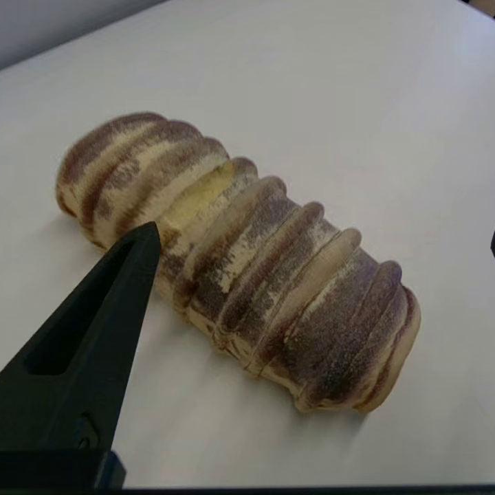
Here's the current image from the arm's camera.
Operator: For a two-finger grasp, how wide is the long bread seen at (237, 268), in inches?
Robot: 2.3 in or so.
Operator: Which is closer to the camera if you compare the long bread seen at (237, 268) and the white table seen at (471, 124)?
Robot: The long bread, I think.
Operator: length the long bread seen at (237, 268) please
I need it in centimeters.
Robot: Roughly 15.0 cm at its longest.
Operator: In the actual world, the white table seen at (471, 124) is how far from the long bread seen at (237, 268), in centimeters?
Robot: About 21.9 cm.
